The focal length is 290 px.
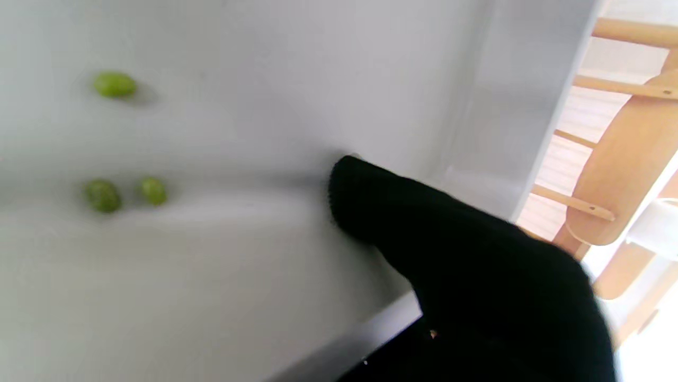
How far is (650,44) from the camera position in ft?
0.862

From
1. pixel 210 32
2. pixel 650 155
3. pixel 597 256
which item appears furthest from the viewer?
pixel 597 256

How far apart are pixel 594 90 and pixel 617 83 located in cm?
1.9

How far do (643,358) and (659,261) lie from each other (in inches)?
3.48

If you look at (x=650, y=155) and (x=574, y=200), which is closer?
(x=650, y=155)

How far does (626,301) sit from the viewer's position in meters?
0.265

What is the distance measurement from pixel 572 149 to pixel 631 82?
0.247 ft

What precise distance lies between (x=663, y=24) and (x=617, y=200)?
16.5 centimetres

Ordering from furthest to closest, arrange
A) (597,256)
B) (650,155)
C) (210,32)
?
1. (597,256)
2. (650,155)
3. (210,32)

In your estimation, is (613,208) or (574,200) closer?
(613,208)

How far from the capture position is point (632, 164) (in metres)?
0.266

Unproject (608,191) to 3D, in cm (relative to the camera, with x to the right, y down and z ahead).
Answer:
(27.2, -0.1, 28.0)

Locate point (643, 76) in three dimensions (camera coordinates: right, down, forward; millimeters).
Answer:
(293, -109, 265)

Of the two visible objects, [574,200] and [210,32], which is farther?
[574,200]

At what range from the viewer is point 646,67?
26.4 cm

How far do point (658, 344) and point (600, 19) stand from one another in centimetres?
31.7

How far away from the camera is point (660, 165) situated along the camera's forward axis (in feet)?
0.816

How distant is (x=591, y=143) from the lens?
0.298m

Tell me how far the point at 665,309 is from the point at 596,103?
7.93 inches

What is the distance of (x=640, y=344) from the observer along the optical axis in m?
0.255

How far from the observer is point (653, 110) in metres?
0.256

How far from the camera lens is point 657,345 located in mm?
246

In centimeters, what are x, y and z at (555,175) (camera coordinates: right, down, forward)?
(25.3, -2.0, 32.4)
